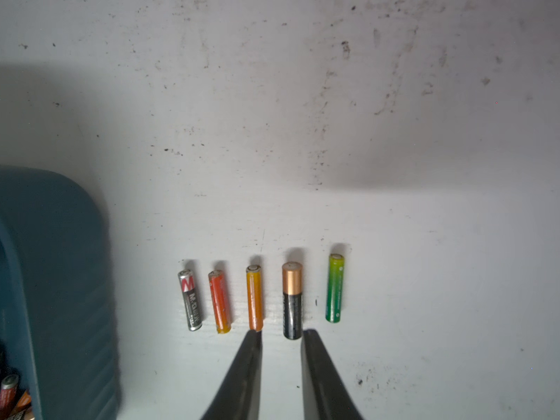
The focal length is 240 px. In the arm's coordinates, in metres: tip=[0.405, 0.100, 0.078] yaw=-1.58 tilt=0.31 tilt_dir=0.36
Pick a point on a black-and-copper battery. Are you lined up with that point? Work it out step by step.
Black-and-copper battery: pixel (292, 268)
Spot straight below the gripper: (286, 275)
Gap right in the image ≈ 0.003 m
Gap up in the image ≈ 0.004 m
Image right, in the arm's axes = (cos(yaw), sin(yaw)) = (cos(-1.58), sin(-1.58)) = (-0.009, -1.000)
Image up, in the arm's axes = (-sin(yaw), cos(yaw)) = (1.000, -0.009)
Move = gap right · image right + gap up · image up = 0.003 · (-0.009, -1.000) + 0.004 · (1.000, -0.009) = (0.004, -0.003) m
Target = tip + move = (0.405, 0.100) + (0.004, -0.003) = (0.409, 0.097) m
Distance to move = √(0.004² + (-0.003)²) = 0.005 m
Lined up (within 0.02 m)? 0.005 < 0.02, so yes
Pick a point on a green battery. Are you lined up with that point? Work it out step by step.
Green battery: pixel (337, 261)
Spot straight below the gripper: (286, 275)
Gap right in the image ≈ 0.032 m
Gap up in the image ≈ 0.009 m
Image right, in the arm's axes = (cos(yaw), sin(yaw)) = (cos(-1.58), sin(-1.58)) = (-0.009, -1.000)
Image up, in the arm's axes = (-sin(yaw), cos(yaw)) = (1.000, -0.009)
Move = gap right · image right + gap up · image up = 0.032 · (-0.009, -1.000) + 0.009 · (1.000, -0.009) = (0.009, -0.032) m
Target = tip + move = (0.405, 0.100) + (0.009, -0.032) = (0.414, 0.068) m
Distance to move = √(0.009² + (-0.032)²) = 0.033 m
Lined up (within 0.02 m)? 0.033 ≥ 0.02, so no
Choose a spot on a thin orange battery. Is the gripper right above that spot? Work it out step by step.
Thin orange battery: pixel (218, 286)
Spot straight below the gripper: (286, 275)
Gap right in the image ≈ -0.049 m
Gap up in the image ≈ -0.012 m
Image right, in the arm's axes = (cos(yaw), sin(yaw)) = (cos(-1.58), sin(-1.58)) = (-0.009, -1.000)
Image up, in the arm's axes = (-sin(yaw), cos(yaw)) = (1.000, -0.009)
Move = gap right · image right + gap up · image up = -0.049 · (-0.009, -1.000) + (-0.012) · (1.000, -0.009) = (-0.012, 0.049) m
Target = tip + move = (0.405, 0.100) + (-0.012, 0.049) = (0.393, 0.149) m
Distance to move = √((-0.012)² + 0.049²) = 0.050 m
Lined up (within 0.02 m)? 0.050 ≥ 0.02, so no
